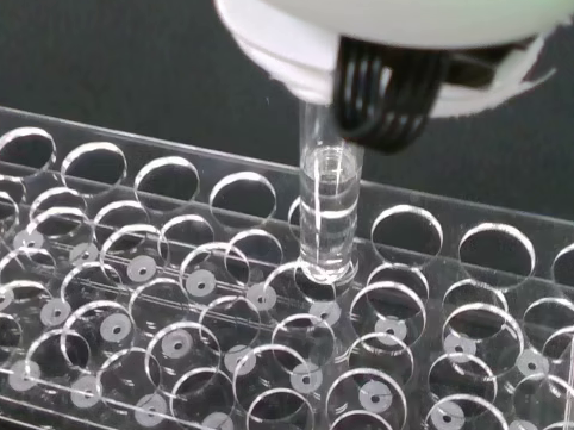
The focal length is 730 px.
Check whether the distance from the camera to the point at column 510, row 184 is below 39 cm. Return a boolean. True
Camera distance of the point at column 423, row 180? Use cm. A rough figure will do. 29 cm
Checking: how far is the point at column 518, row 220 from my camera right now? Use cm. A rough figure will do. 20 cm
